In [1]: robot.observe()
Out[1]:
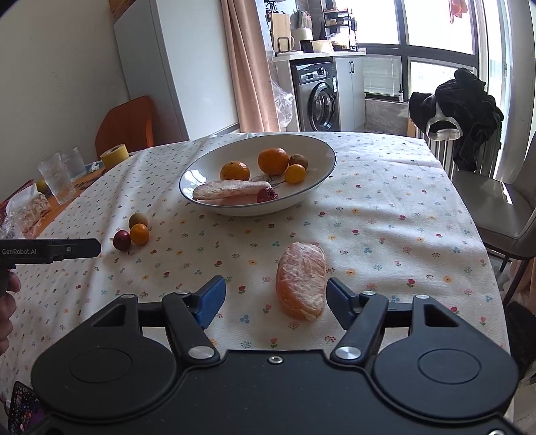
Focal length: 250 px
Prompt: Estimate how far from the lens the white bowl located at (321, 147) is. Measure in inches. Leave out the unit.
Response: 13

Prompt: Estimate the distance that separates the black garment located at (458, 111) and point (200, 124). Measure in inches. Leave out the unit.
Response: 46

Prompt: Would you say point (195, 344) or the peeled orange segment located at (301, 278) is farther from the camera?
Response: peeled orange segment located at (301, 278)

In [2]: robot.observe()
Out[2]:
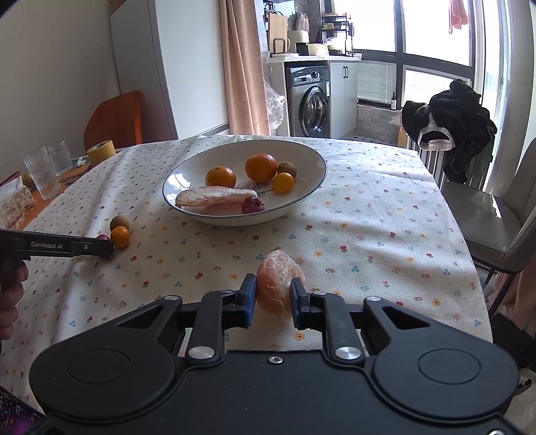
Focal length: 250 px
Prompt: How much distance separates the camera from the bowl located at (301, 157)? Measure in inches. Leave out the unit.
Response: 13

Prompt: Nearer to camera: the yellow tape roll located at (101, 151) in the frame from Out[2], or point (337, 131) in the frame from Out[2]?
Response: yellow tape roll located at (101, 151) in the frame from Out[2]

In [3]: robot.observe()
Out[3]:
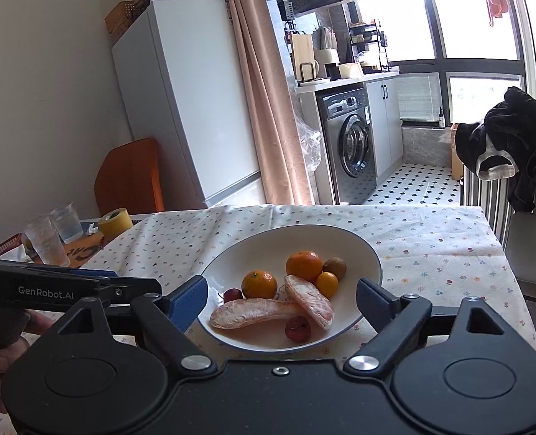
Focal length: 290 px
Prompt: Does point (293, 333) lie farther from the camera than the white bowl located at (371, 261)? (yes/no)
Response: No.

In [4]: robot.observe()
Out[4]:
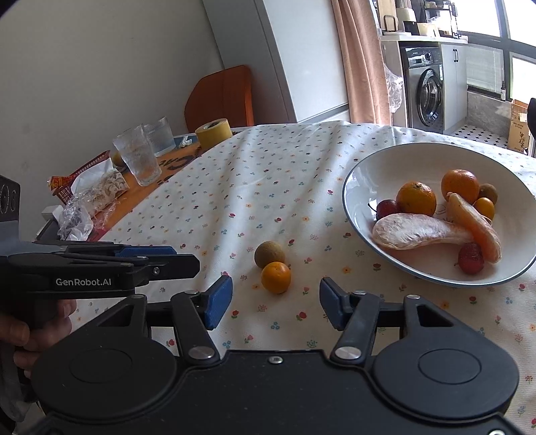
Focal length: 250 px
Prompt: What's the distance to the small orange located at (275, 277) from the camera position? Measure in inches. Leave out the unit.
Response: 8

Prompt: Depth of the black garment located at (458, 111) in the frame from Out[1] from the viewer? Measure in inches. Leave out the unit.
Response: 30

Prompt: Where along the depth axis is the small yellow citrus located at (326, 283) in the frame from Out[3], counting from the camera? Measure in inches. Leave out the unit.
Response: 12

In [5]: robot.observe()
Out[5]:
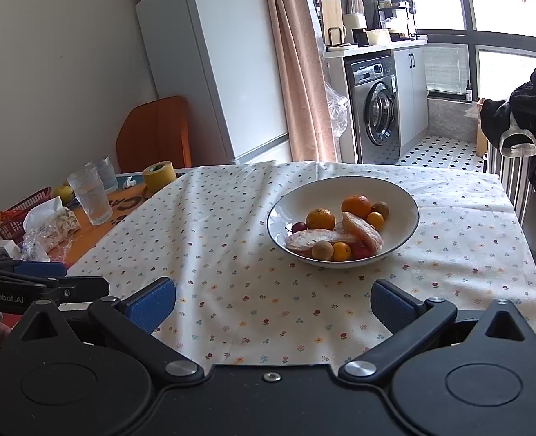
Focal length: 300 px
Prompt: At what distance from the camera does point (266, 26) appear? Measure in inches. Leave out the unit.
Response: 45

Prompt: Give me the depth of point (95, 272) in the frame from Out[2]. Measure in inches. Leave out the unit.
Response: 9

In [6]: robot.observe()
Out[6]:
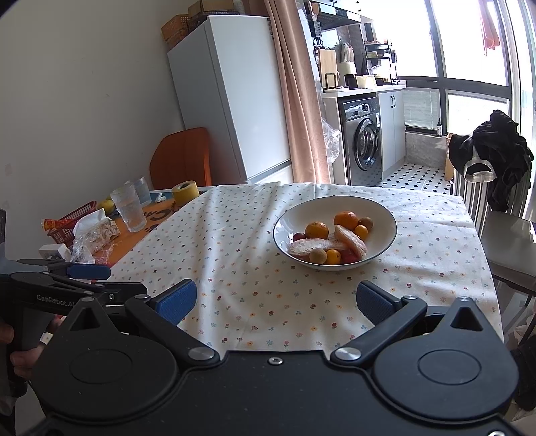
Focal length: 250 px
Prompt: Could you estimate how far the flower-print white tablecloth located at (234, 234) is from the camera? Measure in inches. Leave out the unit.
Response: 20

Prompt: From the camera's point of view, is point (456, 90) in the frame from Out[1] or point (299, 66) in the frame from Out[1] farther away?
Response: point (299, 66) in the frame from Out[1]

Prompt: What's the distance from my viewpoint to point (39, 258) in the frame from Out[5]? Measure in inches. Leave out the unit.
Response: 20

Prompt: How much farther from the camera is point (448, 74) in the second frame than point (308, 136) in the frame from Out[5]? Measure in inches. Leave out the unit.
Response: 12

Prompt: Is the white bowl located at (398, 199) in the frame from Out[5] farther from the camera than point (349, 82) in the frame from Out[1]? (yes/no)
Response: No.

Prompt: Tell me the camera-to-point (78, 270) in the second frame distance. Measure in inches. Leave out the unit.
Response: 9

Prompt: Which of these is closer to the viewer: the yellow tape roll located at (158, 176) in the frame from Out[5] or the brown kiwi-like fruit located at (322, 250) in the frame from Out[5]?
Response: brown kiwi-like fruit

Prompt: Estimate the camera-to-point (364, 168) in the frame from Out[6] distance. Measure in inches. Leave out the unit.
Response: 77

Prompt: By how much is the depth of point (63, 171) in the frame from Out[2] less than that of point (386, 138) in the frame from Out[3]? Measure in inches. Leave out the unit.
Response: 65

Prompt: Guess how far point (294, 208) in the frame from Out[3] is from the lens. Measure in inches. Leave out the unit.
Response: 21

